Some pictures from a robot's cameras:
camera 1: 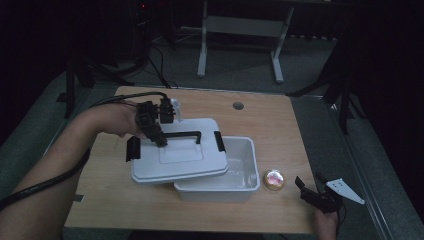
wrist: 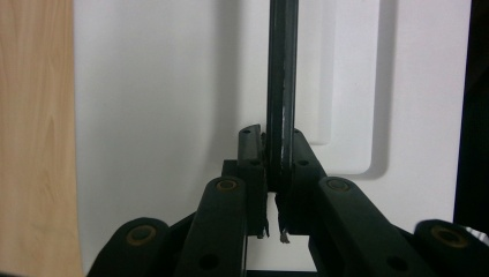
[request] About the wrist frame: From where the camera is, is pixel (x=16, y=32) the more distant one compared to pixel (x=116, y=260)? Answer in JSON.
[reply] {"value": true}
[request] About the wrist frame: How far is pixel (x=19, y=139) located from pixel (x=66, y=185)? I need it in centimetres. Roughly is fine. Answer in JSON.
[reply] {"value_cm": 8}
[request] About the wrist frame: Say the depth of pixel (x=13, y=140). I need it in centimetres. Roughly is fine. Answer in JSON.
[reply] {"value_cm": 33}
